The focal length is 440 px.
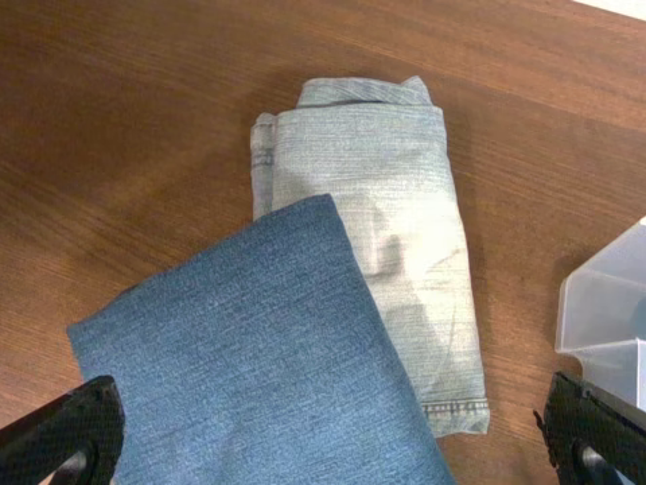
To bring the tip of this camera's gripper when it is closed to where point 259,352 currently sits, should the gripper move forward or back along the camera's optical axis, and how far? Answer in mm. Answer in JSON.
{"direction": "forward", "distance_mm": 135}

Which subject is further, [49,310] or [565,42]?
[565,42]

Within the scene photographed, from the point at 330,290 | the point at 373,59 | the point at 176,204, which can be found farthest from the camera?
the point at 373,59

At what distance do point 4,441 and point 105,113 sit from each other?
1.231 ft

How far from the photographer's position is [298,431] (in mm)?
225

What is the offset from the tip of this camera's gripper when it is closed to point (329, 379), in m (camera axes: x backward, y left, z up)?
(-0.130, -0.001, -0.036)

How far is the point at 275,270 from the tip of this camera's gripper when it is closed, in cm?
14.3

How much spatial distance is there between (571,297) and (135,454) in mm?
305

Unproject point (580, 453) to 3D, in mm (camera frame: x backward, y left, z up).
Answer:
(-82, -50, -41)

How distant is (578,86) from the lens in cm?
41.1

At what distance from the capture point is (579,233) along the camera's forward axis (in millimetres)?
354

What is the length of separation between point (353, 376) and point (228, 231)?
171 millimetres

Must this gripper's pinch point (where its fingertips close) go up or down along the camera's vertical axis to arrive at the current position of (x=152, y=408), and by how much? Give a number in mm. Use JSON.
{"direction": "down", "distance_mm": 56}

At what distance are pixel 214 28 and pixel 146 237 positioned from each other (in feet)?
0.726

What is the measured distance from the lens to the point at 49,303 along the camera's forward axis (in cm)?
32.3

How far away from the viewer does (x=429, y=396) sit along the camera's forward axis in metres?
0.272

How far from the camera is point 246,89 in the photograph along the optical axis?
399 millimetres

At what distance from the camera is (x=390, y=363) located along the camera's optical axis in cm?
23.3

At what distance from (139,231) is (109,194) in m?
0.042

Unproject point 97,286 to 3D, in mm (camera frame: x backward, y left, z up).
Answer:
(-328, 167, -32)

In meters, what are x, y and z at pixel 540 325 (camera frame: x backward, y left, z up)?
(-0.325, -0.165, -0.063)

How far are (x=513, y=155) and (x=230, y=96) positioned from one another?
10.14 inches

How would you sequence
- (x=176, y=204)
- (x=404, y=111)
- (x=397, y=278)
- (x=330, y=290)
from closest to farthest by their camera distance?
(x=330, y=290) → (x=397, y=278) → (x=404, y=111) → (x=176, y=204)

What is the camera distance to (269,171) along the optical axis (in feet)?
1.096

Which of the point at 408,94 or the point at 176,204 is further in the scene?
the point at 176,204

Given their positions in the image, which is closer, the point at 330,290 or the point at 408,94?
the point at 330,290

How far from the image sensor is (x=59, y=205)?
0.352 meters
